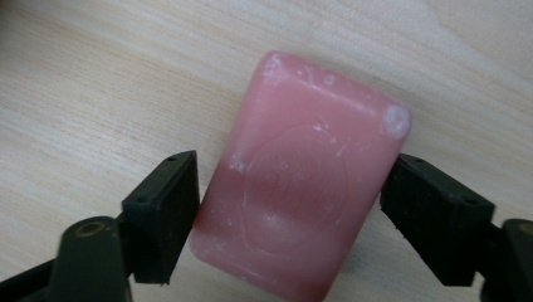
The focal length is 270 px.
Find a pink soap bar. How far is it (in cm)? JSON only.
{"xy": [321, 128], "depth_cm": 7.3}
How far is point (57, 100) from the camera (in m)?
0.120
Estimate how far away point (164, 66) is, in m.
0.114
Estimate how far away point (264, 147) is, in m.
0.075
